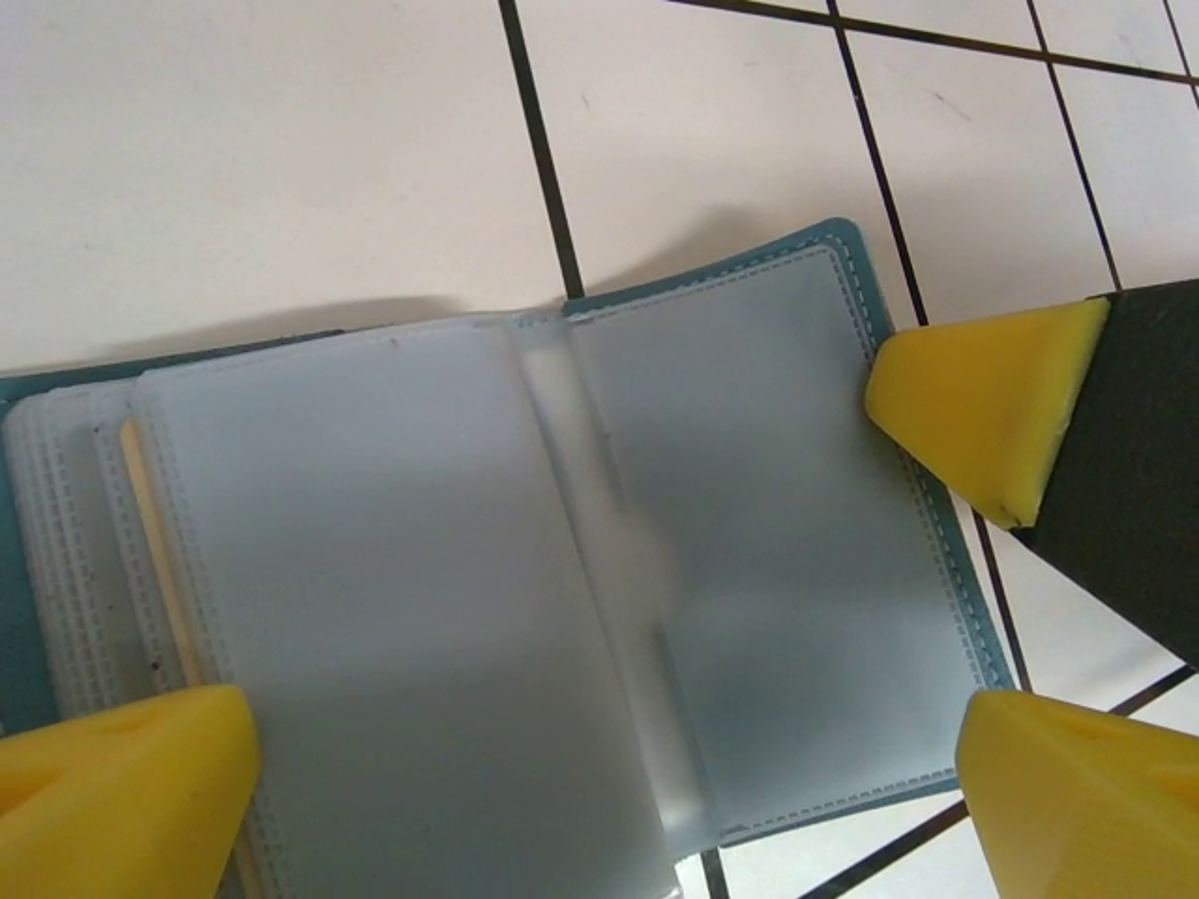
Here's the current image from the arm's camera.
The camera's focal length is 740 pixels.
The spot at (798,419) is 22 millimetres above the floor.
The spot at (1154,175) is 0 millimetres above the floor.
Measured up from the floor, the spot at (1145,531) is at 69 millimetres.
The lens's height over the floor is 123 millimetres.
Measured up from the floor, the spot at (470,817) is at 16 millimetres.
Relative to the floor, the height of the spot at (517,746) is 17 millimetres.
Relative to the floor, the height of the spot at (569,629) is 16 millimetres.
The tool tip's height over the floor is 35 millimetres.
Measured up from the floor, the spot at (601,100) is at 0 millimetres.
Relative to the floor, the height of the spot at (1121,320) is 73 millimetres.
